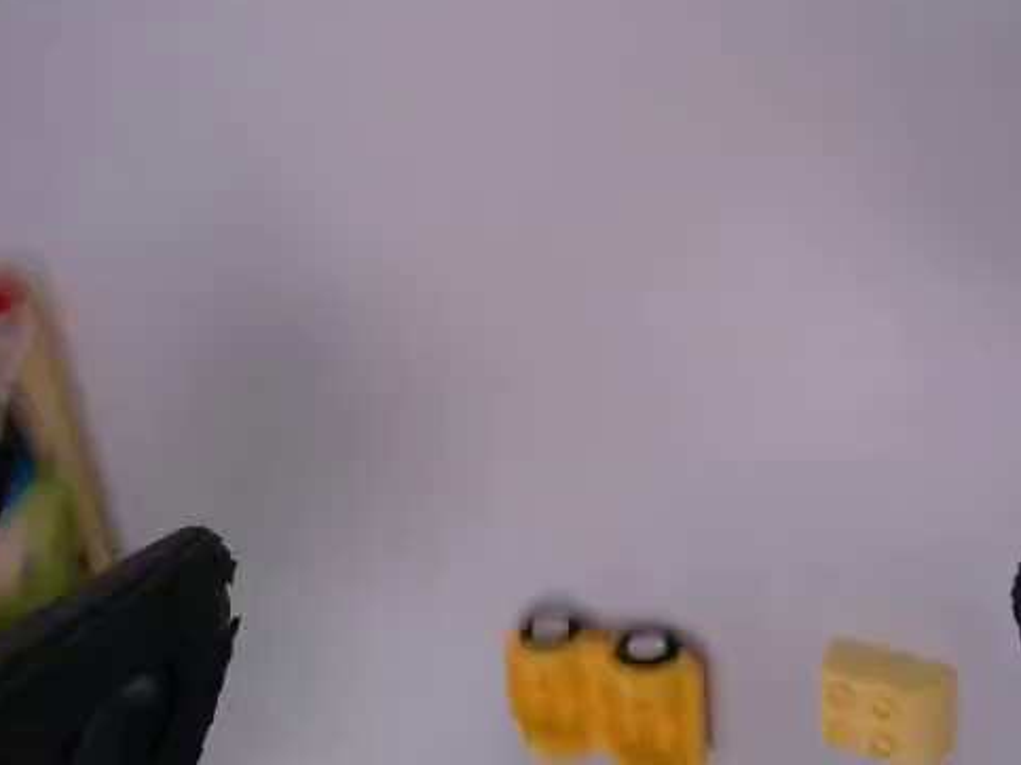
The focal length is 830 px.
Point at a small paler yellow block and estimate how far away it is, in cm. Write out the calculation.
Location: (888, 704)
Endpoints: (822, 689), (956, 720)
Size in the image = √((956 - 822)² + (720 - 689)²) = 138 px
Real size ≈ 5.3 cm
Distance from the camera = focal length × real size / size in the image = 830 × 5.3 / 138 = 31.9 cm
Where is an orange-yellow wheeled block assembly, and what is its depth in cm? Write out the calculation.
Location: (603, 694)
Endpoints: (506, 678), (709, 692)
Size in the image = √((709 - 506)² + (692 - 678)²) = 203 px
Real size ≈ 9.4 cm
Distance from the camera = focal length × real size / size in the image = 830 × 9.4 / 203 = 38.4 cm
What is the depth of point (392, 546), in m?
0.435
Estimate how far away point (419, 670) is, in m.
0.440
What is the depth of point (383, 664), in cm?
45.1
